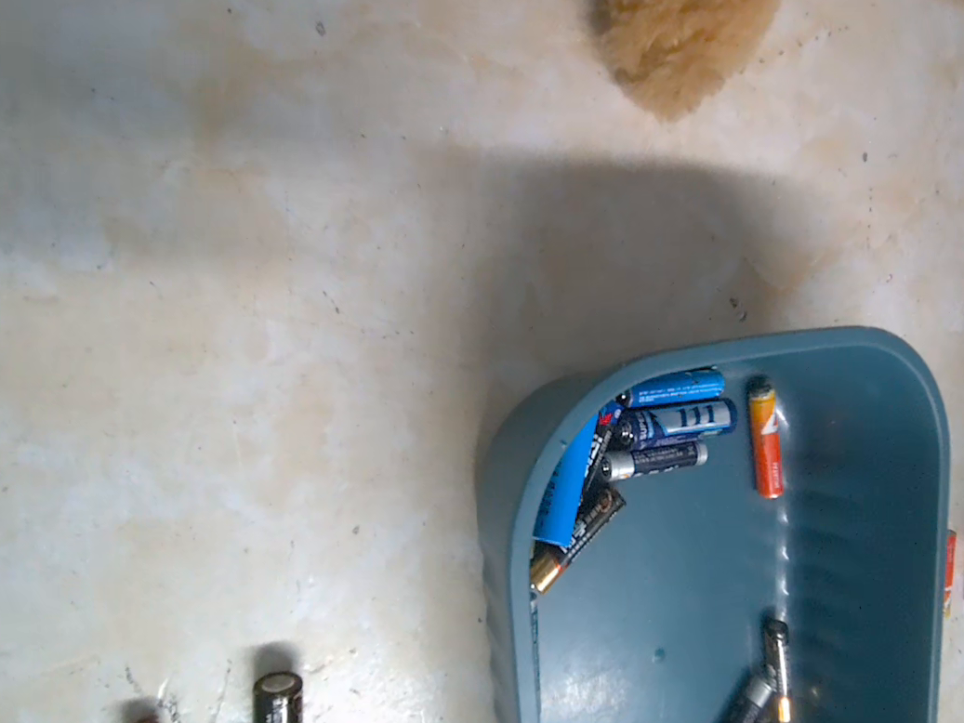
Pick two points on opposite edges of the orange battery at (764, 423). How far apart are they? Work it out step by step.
Real span ≈ 4.7 cm
Opposite edges: (760, 378), (773, 498)
Span in pixels = √((773 - 760)² + (498 - 378)²) = 121 px
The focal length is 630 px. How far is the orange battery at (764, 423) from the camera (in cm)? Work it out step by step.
Distance = focal length × real span / span in pixels = 630 × 4.7 / 121 = 24.5 cm
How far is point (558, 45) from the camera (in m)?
0.203
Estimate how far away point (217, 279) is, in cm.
17.2
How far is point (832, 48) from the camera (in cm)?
25.2
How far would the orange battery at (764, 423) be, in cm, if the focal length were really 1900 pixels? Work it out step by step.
Distance = focal length × real span / span in pixels = 1900 × 4.7 / 121 = 73.8 cm
